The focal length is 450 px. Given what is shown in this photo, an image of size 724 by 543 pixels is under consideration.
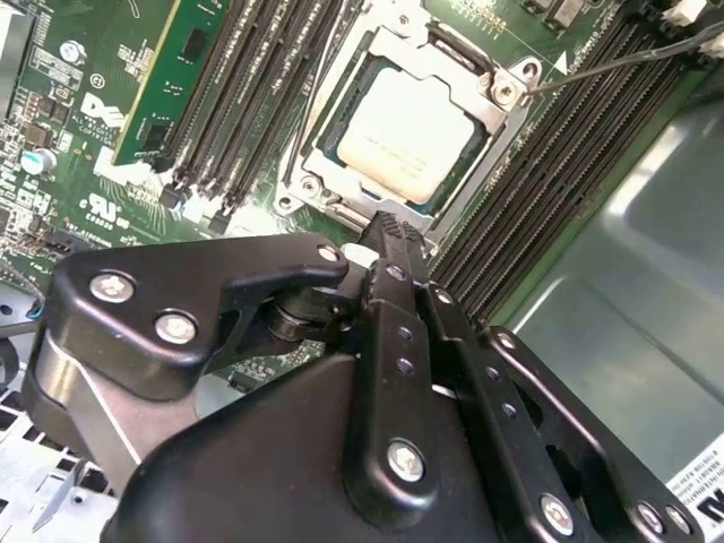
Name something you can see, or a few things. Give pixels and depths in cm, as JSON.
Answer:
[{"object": "thin silver cpu cover", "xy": [490, 114], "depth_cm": 17.1}]

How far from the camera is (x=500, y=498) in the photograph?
6.9cm

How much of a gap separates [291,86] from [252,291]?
10.6 cm

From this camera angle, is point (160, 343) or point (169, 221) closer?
point (160, 343)

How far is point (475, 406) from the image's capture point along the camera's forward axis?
0.084m

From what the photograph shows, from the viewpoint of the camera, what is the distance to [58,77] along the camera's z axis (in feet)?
0.540

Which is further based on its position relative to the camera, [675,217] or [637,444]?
[675,217]

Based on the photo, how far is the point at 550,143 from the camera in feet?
0.596

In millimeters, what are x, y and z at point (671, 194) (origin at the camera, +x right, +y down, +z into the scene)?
(120, -29, 171)

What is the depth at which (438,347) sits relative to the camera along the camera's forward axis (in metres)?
0.106

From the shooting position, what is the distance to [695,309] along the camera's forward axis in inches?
5.43

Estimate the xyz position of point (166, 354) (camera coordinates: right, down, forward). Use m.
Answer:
(-0.028, 0.012, 0.064)

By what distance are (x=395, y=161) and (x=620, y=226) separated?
0.319 feet

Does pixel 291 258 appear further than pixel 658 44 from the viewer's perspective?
No

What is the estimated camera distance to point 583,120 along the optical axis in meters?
0.178

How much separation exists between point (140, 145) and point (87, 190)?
48 millimetres

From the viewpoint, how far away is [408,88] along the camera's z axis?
16.6cm

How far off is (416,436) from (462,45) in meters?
0.146
